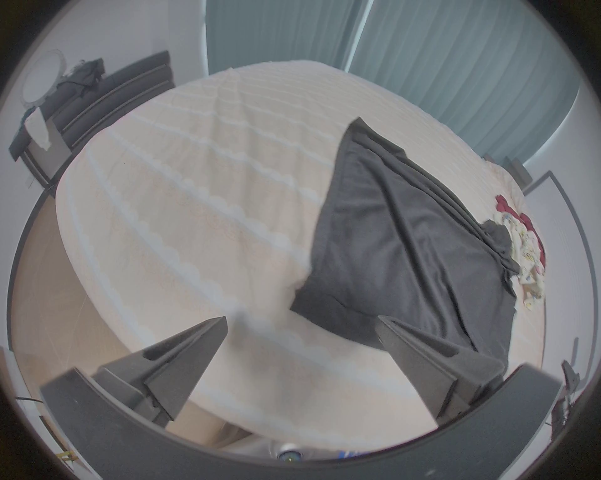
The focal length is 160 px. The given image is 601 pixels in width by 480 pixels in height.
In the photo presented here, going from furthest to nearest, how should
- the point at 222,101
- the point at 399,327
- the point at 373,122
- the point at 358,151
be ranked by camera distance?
the point at 373,122 → the point at 222,101 → the point at 358,151 → the point at 399,327

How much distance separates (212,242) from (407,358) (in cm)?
17.5

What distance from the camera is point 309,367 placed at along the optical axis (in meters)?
0.12

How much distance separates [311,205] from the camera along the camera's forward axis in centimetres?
19.0

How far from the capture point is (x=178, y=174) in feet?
0.58

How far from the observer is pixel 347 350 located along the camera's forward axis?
0.13m

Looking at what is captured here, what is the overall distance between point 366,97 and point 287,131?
0.48 meters

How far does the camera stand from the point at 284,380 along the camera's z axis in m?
0.11

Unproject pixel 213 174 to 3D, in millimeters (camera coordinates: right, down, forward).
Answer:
(-110, -84, 185)

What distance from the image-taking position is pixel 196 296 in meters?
0.13

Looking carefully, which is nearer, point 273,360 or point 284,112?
point 273,360

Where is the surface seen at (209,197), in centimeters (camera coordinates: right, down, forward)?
(-10.5, -4.9, 17.0)

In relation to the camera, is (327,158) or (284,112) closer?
(327,158)

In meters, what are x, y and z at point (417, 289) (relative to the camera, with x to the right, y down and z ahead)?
(0.141, 0.059, 0.163)

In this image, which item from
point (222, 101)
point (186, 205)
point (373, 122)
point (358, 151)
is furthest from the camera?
point (373, 122)

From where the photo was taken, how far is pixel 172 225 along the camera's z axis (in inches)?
5.84

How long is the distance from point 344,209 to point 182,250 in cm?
18.6

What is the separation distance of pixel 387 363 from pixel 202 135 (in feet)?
1.32

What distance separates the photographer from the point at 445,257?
0.19 metres

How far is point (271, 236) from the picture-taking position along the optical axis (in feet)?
0.54

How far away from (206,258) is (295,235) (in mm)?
92

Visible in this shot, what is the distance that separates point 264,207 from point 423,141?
0.54 meters

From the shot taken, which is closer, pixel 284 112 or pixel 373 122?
pixel 284 112
